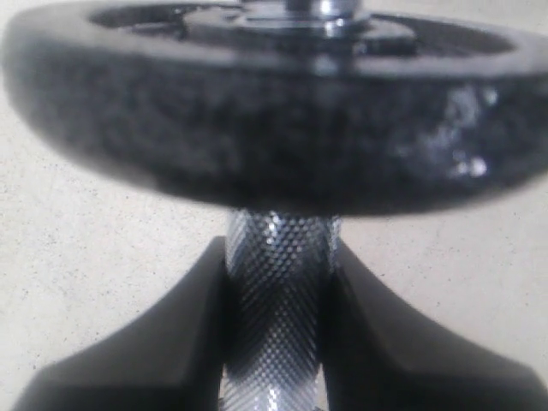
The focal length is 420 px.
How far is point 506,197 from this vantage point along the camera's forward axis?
7.87 inches

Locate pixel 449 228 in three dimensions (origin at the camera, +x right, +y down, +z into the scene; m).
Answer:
(0.083, 0.020, 0.198)

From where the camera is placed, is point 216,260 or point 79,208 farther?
point 79,208

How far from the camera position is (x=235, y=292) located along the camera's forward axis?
9.7 centimetres

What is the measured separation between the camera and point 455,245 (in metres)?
0.197

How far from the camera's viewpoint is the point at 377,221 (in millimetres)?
198

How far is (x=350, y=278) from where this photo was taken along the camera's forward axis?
94 mm

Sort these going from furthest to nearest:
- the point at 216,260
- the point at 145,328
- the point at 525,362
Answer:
the point at 525,362 → the point at 216,260 → the point at 145,328

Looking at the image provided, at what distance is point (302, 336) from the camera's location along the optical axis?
0.315 ft

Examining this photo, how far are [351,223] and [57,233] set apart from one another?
0.136 meters

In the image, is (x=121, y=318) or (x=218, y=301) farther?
(x=121, y=318)

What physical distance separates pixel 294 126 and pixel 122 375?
0.056 metres

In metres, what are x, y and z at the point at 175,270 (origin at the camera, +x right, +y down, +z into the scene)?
(-0.044, 0.039, 0.193)

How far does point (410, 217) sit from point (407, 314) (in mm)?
126

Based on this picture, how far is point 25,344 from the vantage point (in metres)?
0.191

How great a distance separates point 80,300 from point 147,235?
0.041 m

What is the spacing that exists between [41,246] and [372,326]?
17.4cm

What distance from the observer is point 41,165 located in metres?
0.201

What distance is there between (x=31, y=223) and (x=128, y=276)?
2.04 inches

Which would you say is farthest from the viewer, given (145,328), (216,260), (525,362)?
(525,362)

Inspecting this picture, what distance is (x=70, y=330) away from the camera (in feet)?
0.626

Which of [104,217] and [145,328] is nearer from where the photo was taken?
[145,328]

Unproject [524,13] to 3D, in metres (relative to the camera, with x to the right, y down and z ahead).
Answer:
(0.121, -0.082, 0.203)
